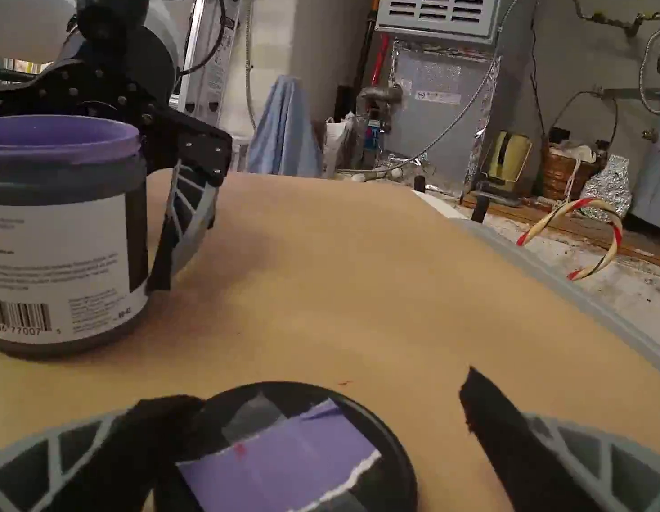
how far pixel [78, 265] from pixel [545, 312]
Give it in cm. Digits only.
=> 23.6
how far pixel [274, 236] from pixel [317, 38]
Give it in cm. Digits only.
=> 143.8
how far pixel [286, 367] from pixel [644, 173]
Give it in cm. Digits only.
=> 156.0
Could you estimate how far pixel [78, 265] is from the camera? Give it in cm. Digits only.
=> 14.5
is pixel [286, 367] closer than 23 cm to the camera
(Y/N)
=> Y
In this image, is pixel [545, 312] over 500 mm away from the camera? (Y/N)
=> N
